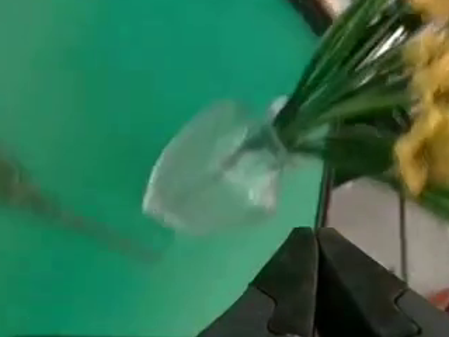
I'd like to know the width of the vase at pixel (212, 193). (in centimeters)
approximately 9.0 cm
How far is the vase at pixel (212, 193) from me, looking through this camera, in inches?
approximately 11.7 in
